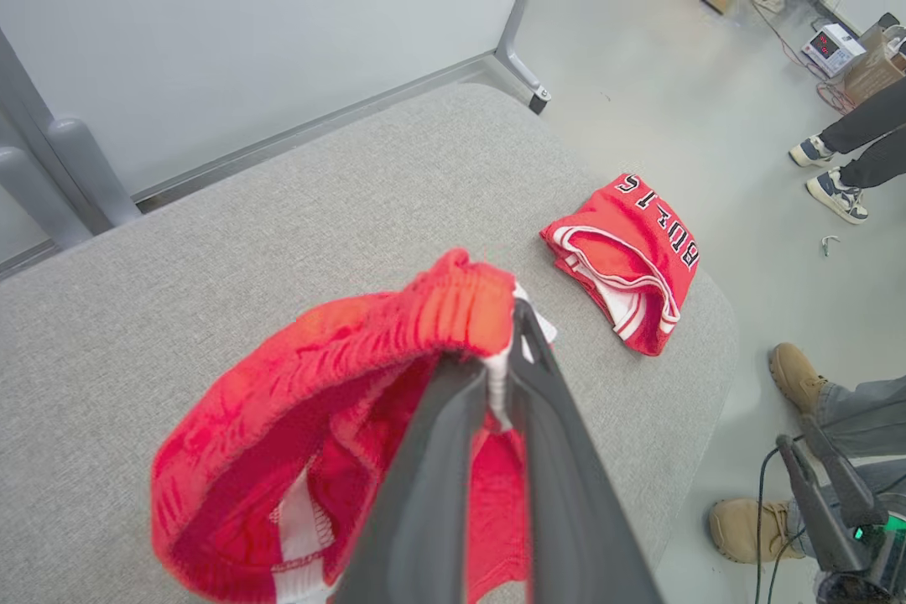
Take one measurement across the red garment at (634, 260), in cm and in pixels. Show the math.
Physical span: about 15.3 cm
Opposite edges: (584, 204), (679, 310)
Span in pixels = sqrt((679 - 584)^2 + (310 - 204)^2) = 142 px
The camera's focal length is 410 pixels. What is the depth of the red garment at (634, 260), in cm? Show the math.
Depth = focal length * physical span / span in pixels = 410 * 15.3 / 142 = 44.2 cm
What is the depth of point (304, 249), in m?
0.34
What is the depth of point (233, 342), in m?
0.28
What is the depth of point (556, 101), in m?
1.31
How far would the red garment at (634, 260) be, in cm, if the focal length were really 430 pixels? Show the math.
Depth = focal length * physical span / span in pixels = 430 * 15.3 / 142 = 46.3 cm
